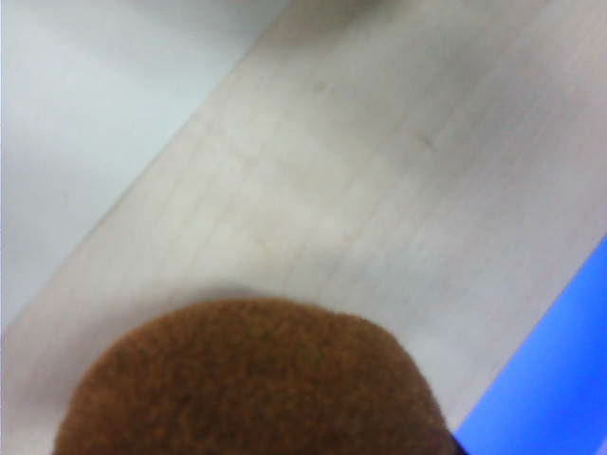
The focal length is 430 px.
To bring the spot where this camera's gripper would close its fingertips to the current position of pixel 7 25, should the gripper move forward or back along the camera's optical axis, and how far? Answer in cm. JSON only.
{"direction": "back", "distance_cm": 2.2}

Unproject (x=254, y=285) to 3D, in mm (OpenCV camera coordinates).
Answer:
(-13, 13, 101)

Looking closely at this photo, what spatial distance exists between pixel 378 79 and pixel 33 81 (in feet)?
0.22

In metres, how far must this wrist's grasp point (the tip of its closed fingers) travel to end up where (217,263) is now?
0.03

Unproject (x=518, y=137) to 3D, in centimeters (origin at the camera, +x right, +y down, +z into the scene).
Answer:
(5.2, -2.3, 10.8)

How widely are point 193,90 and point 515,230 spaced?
8.8 centimetres

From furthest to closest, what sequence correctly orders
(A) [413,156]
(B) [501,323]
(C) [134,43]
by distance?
(B) [501,323]
(A) [413,156]
(C) [134,43]

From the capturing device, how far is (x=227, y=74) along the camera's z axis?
0.09 metres

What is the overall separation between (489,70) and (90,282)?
10.0 cm

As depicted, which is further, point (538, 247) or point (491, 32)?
point (538, 247)

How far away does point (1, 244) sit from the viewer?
0.08 metres

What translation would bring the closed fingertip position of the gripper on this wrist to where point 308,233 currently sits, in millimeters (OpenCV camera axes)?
(9, -37, 5)

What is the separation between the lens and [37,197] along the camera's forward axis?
0.273ft

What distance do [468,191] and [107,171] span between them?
3.26 inches

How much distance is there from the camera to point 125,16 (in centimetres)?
7.7

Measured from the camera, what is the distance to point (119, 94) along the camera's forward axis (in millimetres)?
82

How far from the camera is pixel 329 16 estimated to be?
8.7 cm

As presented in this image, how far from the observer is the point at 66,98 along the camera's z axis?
0.261 feet

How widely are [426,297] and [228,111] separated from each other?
6.9 cm

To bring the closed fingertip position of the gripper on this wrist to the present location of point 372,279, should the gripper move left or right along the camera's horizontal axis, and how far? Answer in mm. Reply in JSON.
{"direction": "right", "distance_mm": 25}

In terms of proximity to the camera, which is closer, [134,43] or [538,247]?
[134,43]

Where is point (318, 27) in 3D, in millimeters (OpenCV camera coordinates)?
(1, -41, 87)

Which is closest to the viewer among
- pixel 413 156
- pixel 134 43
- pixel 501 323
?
pixel 134 43

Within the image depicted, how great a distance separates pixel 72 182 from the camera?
8.4cm

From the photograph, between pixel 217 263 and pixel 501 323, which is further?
pixel 501 323

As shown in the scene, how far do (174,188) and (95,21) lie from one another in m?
0.03

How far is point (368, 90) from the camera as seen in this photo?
94 mm
